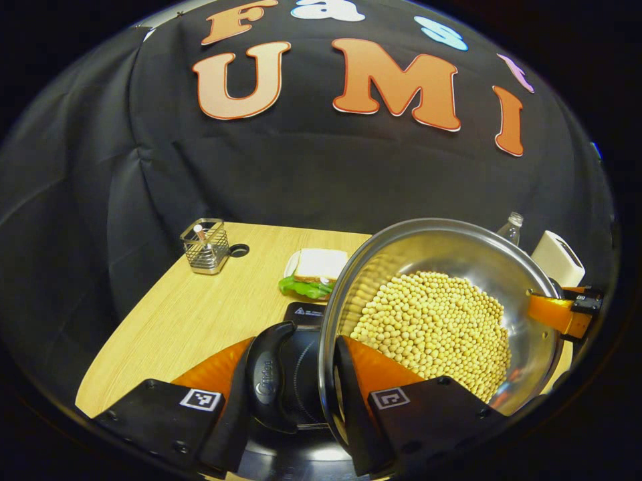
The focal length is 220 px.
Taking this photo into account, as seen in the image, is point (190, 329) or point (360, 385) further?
point (190, 329)

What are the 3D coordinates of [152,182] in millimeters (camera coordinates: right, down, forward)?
(-567, -234, 526)

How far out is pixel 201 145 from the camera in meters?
0.459

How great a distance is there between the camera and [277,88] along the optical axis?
356 millimetres

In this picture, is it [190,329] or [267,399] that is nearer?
[267,399]

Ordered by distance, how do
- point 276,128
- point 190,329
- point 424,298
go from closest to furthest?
point 424,298
point 190,329
point 276,128

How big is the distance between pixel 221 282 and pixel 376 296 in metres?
0.401

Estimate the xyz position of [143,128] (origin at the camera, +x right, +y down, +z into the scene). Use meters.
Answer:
(-0.544, -0.418, 0.396)

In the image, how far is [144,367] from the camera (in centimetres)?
22.1

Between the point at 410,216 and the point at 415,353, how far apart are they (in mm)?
494

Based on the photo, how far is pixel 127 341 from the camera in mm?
251

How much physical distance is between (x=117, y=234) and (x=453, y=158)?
1.034 meters

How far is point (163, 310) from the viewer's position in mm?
355

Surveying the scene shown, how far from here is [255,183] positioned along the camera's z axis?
529 millimetres

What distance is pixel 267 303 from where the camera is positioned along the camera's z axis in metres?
0.431

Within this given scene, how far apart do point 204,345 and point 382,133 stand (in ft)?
2.080

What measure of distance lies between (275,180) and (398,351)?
501 mm

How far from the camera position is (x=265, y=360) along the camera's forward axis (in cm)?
10.2

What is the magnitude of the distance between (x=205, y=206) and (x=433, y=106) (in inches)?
29.40

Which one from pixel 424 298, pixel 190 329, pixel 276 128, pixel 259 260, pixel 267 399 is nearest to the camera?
pixel 267 399

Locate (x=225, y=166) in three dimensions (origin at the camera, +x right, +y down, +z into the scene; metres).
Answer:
(-0.252, -0.231, 0.500)

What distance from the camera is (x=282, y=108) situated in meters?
0.393

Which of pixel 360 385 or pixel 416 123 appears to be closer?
pixel 360 385
